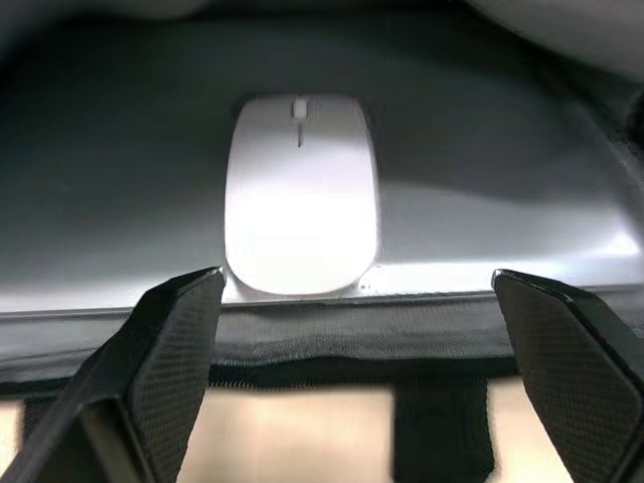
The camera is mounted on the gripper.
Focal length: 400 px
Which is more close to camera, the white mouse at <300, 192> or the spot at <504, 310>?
spot at <504, 310>

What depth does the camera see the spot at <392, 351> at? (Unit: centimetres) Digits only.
14.3

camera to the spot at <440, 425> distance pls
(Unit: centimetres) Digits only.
13.4

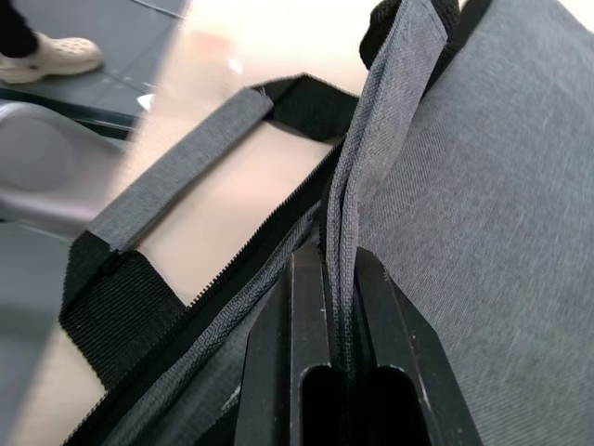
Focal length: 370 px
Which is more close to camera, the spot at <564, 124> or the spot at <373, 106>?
spot at <373, 106>

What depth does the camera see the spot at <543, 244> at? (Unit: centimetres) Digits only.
11.6

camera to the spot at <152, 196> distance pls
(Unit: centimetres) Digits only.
13.1

